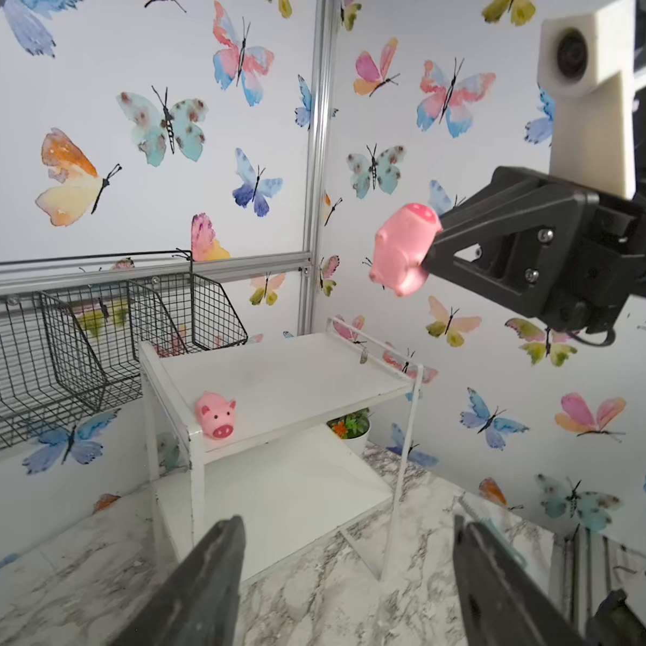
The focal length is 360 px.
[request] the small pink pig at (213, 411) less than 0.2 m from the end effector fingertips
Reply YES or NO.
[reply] NO
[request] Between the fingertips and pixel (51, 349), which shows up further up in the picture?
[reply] pixel (51, 349)
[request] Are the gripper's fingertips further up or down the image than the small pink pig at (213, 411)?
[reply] down
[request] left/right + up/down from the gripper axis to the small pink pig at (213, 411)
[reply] 0.117 m left, 0.118 m down
